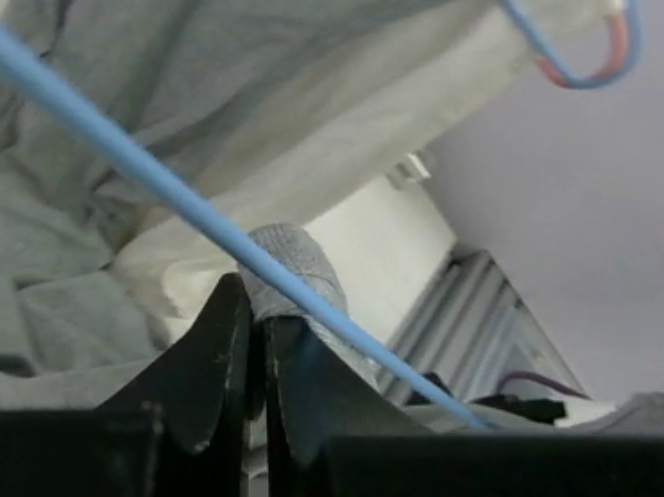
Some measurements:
**Question:** how far away is the point at x=378, y=126 from the camera in this shot
Give it in inches.
**Answer:** 14.0

**Question:** Which lies at a shorter distance from the camera: the point at x=174, y=397 or the point at x=641, y=149?
**Answer:** point at x=174, y=397

**Question:** What's the camera's distance to the point at x=253, y=67? Give it in inches.
**Answer:** 14.8

**Question:** What is the direct line distance between the point at x=115, y=344 and the point at x=20, y=306? Give it in inches.
**Answer:** 2.4

**Question:** Looking at this photo, what's the depth of the point at x=20, y=306? Give it in inches.
**Answer:** 14.9

**Question:** Could you estimate how far the point at x=11, y=183 is from the camera? Give it in inches.
**Answer:** 15.9

